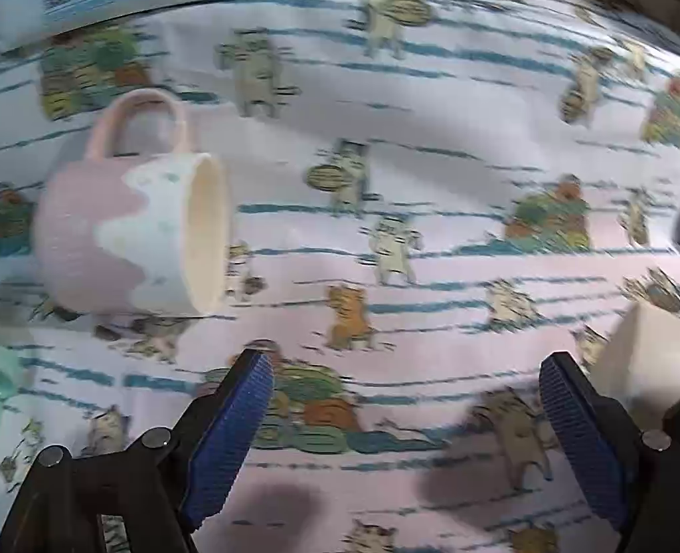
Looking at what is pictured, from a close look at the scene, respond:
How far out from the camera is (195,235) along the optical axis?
232 millimetres

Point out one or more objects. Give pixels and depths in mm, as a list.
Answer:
- pink mug [133, 233]: 161 mm

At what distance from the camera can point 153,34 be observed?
0.552ft

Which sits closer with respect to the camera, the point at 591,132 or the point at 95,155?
the point at 95,155

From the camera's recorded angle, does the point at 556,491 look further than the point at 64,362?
No

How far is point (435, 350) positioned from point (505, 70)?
6.33 inches

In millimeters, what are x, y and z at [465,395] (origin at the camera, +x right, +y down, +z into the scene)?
(58, 57, 182)

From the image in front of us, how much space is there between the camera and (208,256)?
0.775ft

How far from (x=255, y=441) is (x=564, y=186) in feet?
0.819

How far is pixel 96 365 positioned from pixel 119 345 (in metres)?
0.018

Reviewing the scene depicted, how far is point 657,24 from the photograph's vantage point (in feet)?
0.843

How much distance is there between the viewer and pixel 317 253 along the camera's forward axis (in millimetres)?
253

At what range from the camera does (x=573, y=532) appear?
127 mm

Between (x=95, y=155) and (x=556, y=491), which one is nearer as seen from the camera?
(x=556, y=491)

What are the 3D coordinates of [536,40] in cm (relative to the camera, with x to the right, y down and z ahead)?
(10.8, -13.4, 18.3)

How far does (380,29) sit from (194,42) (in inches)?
3.79

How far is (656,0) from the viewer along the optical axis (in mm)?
273

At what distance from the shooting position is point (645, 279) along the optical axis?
239 millimetres
